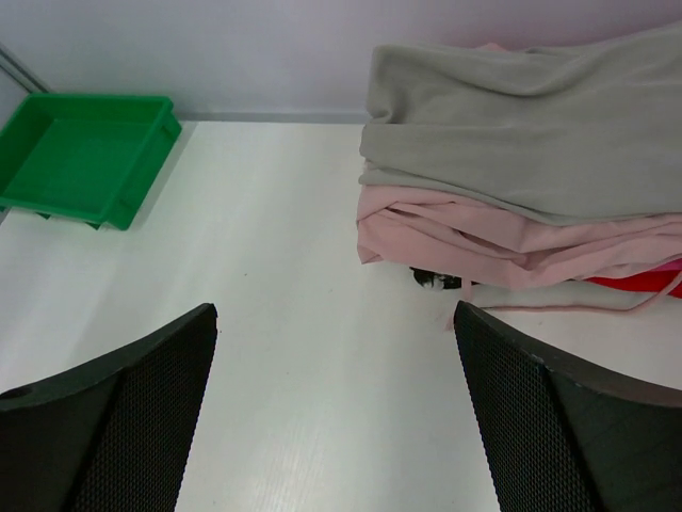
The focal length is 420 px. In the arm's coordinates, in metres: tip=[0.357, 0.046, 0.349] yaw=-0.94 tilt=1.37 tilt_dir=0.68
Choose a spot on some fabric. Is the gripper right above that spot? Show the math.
Fabric: at (557, 136)
Where the gripper would land: (415, 426)
Gap right in the image ≈ 0.164 m
Gap up in the image ≈ 0.221 m
Image right, in the arm's axes = (cos(yaw), sin(yaw)) = (cos(-0.94), sin(-0.94)) = (0.590, -0.808)
Image up, in the arm's axes = (-sin(yaw), cos(yaw)) = (0.808, 0.590)
Move = gap right × image right + gap up × image up = 0.164 × (0.590, -0.808) + 0.221 × (0.808, 0.590) = (0.275, -0.002) m
Goal = tip + move = (0.357, 0.046) + (0.275, -0.002) = (0.632, 0.044) m
Length of the move = √(0.275² + (-0.002)²) = 0.275 m
Lined up (within 0.02 m)? 0.275 ≥ 0.02, so no
